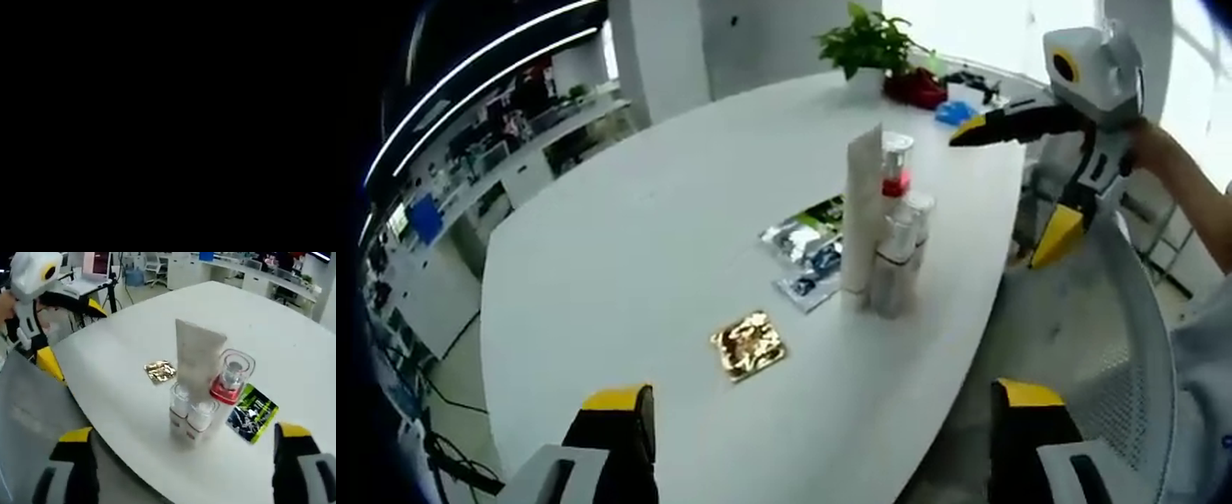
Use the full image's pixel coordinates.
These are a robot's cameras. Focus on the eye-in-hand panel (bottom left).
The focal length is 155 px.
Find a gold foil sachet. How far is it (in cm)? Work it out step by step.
Position in the image: (160, 370)
Opposite edges: (148, 376), (172, 365)
Apparent size = √((172 - 148)² + (376 - 365)²) = 26 px
Actual size ≈ 6.5 cm
Depth = focal length × actual size / apparent size = 155 × 6.5 / 26 = 38.8 cm
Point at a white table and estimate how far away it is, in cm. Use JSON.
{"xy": [303, 367], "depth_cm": 40.0}
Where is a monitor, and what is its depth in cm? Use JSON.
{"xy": [97, 254], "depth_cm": 49.3}
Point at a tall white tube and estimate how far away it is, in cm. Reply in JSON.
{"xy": [197, 356], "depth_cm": 17.3}
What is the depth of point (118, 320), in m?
0.542
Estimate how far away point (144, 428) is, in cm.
25.3
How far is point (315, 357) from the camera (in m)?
0.444
